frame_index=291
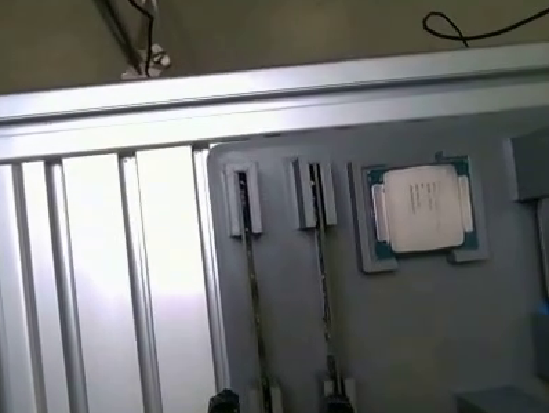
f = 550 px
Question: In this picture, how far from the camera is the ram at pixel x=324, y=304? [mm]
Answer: 279 millimeters

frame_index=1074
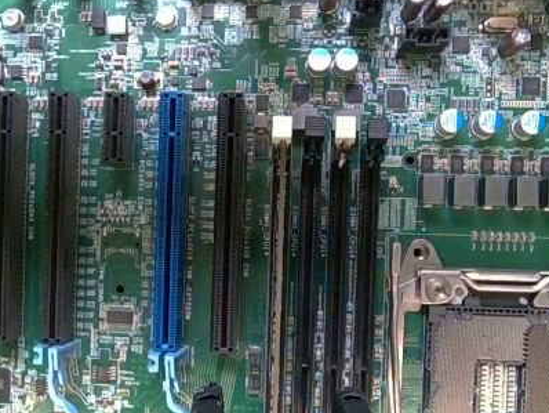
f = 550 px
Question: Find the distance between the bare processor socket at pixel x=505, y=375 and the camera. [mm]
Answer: 188 millimeters

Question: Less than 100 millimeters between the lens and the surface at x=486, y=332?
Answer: nope

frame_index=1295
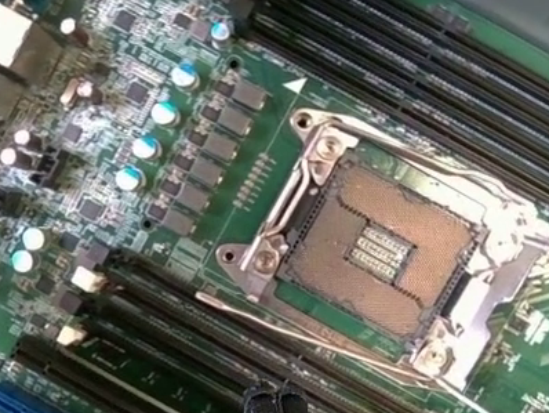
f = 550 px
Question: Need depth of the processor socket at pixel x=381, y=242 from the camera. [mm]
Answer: 200 millimeters

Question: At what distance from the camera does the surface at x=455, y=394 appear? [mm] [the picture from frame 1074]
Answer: 187 millimeters

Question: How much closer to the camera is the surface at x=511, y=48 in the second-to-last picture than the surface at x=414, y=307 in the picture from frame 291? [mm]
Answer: 93 millimeters

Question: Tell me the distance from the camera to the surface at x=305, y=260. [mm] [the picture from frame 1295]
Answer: 197 millimeters

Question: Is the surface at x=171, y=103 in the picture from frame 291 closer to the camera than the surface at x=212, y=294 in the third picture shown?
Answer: nope

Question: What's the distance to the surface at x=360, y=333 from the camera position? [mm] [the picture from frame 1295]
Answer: 199 millimeters

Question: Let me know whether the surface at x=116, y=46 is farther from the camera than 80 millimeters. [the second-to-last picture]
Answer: yep

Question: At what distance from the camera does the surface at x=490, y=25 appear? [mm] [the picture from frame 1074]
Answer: 197 millimeters

